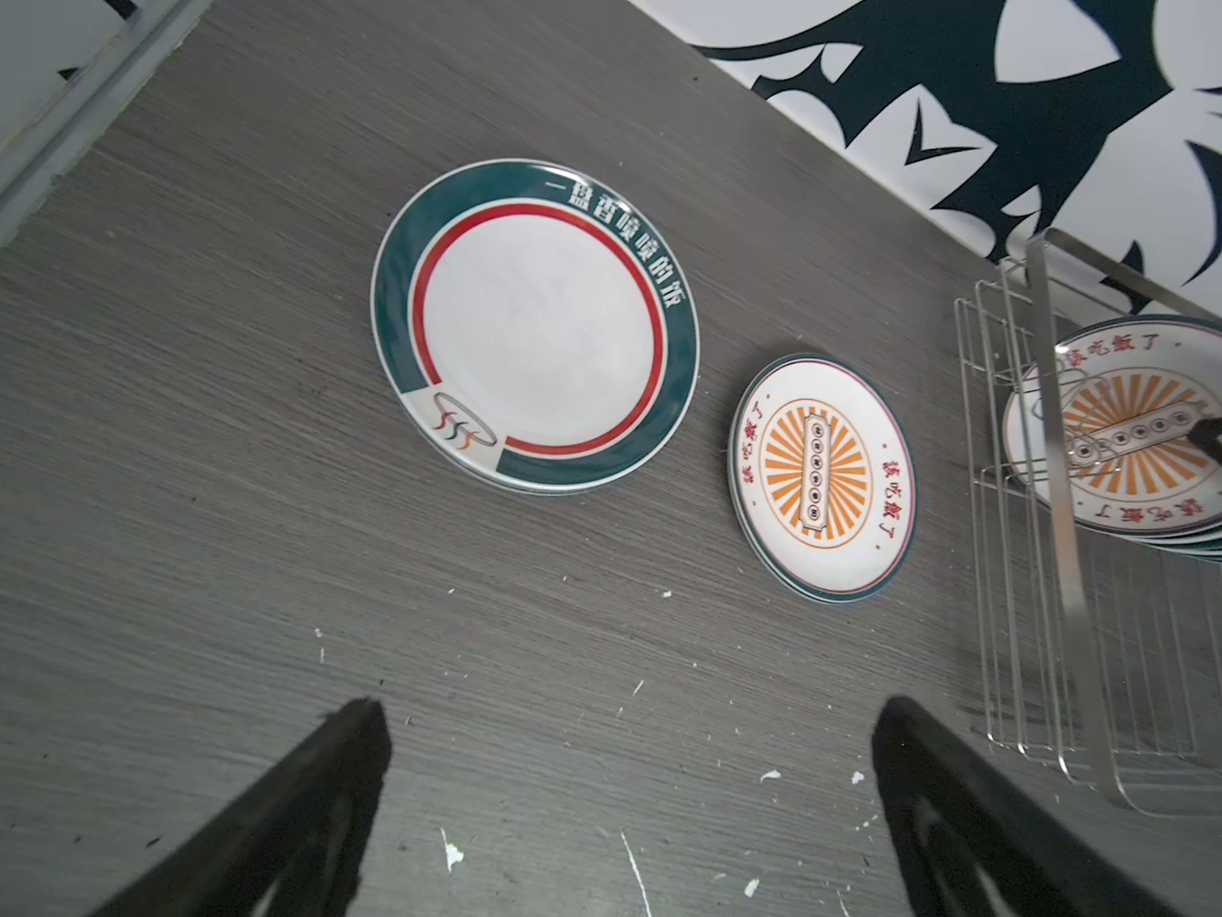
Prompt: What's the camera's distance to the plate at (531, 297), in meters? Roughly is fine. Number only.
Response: 0.33

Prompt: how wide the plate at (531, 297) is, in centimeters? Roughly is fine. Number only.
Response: 20

